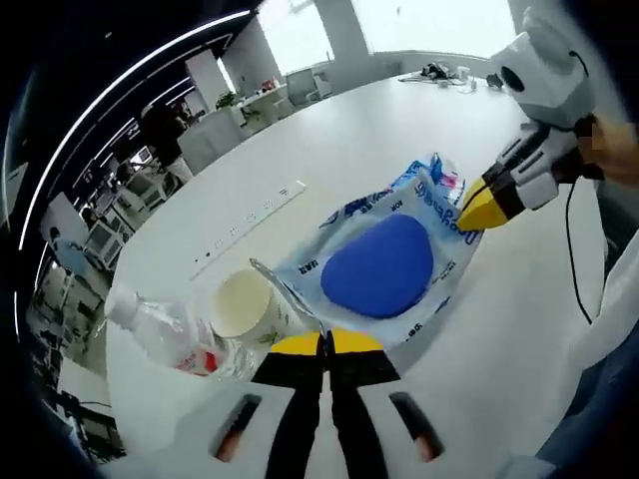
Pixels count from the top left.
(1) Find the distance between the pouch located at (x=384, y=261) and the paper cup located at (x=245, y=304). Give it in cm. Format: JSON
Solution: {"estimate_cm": 12.9}
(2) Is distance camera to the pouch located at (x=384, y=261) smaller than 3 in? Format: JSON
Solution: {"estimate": false}
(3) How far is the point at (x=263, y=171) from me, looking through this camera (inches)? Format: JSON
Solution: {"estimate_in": 20.6}
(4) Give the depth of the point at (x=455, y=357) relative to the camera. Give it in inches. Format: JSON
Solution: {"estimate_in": 6.0}
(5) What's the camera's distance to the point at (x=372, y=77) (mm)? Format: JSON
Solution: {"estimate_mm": 1165}
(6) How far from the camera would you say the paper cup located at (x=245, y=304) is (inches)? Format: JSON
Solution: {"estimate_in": 6.9}
